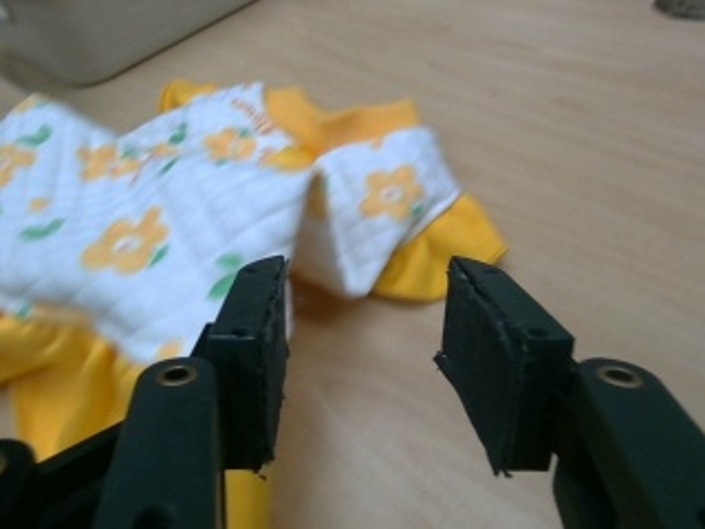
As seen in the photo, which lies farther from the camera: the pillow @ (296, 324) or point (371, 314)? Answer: I can't see the pillow here.
Find the bin and give the pixel. Answer: (113, 34)
